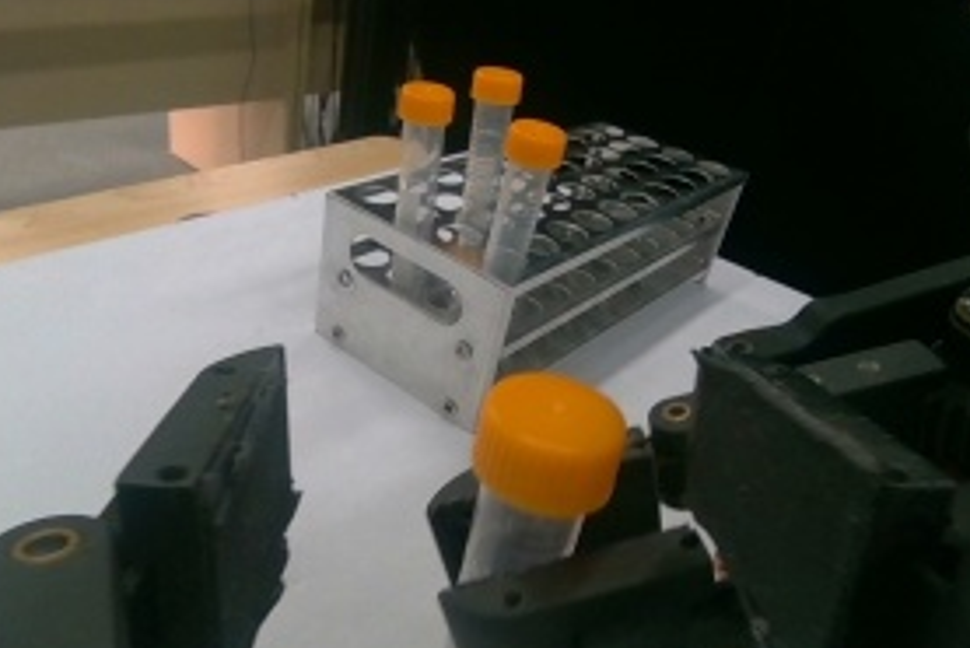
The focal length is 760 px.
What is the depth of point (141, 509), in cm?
7.1
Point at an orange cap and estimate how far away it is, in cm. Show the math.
Location: (551, 436)
Endpoints: (481, 424), (618, 465)
Size in pixels = sqrt((618 - 481)^2 + (465 - 424)^2) = 143 px
Real size: about 2.0 cm
Distance = focal length * real size / size in pixels = 760 * 2.0 / 143 = 10.6 cm
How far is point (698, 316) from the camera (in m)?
0.45
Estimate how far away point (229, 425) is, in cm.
8.2
